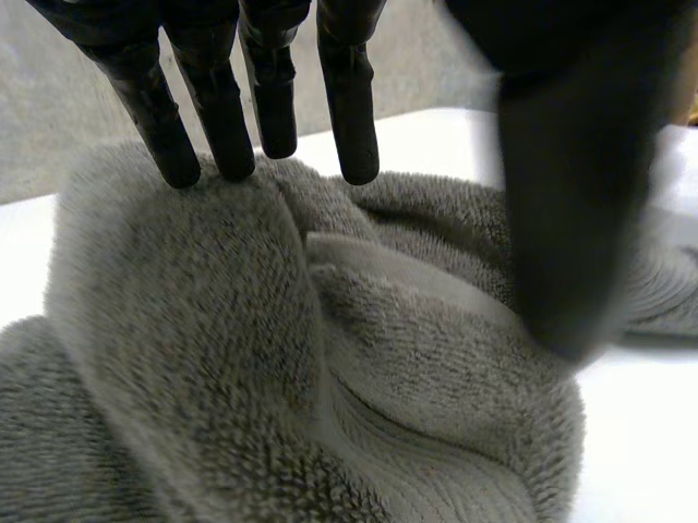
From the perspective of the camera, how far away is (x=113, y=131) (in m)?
0.620

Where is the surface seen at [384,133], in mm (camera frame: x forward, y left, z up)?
(723, -58, 223)

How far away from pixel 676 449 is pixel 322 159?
0.517 metres

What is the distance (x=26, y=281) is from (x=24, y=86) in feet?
1.095

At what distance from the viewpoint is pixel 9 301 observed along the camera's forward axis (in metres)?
0.344

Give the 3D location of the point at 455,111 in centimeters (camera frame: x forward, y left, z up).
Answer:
(88.0, -21.7, 31.7)

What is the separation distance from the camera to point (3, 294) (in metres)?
0.353

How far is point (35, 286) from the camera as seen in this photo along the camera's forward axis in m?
0.363

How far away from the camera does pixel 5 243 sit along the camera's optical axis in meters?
0.447

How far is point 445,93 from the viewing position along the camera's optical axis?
957 millimetres

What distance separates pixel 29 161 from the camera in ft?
1.892

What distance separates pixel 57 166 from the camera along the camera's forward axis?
59.5 centimetres

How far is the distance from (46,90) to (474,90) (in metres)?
0.846
